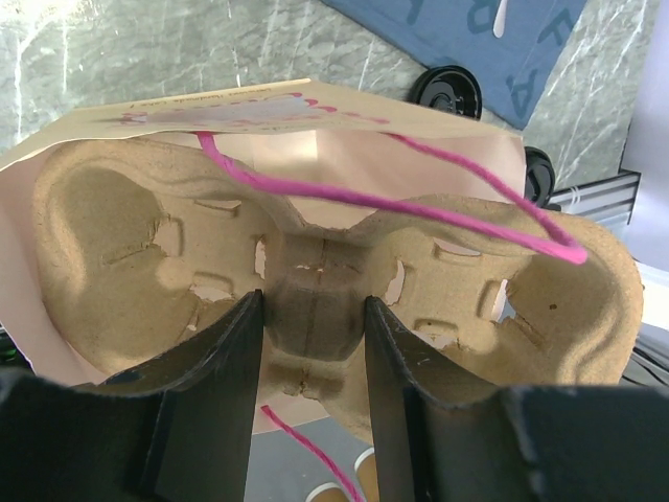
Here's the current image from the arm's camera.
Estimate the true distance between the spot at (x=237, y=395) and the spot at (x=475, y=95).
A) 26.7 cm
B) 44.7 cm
B)
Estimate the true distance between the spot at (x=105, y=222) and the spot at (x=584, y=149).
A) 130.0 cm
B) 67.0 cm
B)
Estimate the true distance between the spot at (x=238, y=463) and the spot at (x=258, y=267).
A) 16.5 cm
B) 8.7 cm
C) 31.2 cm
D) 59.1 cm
B)
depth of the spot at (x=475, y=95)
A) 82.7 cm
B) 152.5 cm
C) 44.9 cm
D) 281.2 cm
C)
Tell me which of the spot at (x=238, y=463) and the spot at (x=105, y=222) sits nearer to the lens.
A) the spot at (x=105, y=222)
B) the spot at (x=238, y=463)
B)
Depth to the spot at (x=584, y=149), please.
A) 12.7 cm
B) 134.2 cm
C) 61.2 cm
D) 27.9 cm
C)
